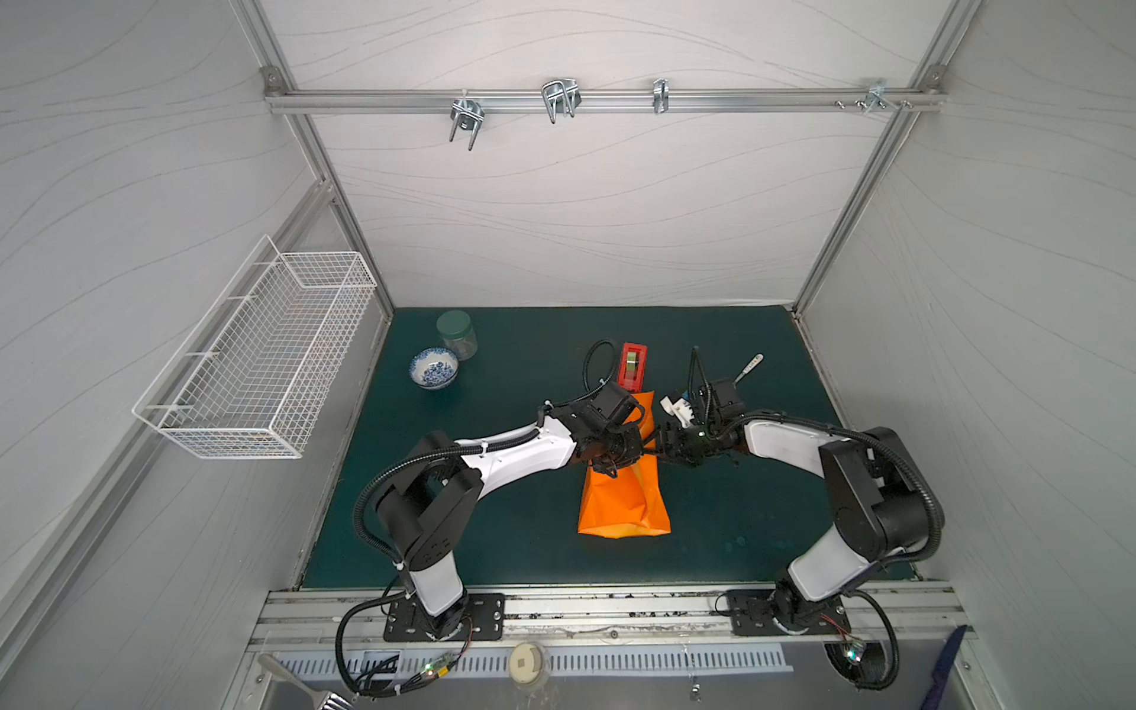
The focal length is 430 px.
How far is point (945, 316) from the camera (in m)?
0.79
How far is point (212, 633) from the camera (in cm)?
65.6
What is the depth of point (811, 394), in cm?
107.7
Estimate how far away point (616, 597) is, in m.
0.78
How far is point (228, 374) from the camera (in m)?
0.66
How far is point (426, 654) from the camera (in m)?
0.72
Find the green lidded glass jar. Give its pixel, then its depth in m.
(456, 328), 1.055 m
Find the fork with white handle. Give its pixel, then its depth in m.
(759, 357), 1.126 m
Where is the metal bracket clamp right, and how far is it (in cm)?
(876, 93), 78.6 cm
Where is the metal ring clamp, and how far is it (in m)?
(661, 100), 0.805 m
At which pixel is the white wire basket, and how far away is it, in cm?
(254, 375), 70.0 cm
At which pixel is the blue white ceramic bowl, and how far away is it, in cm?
(433, 368), 109.4 cm
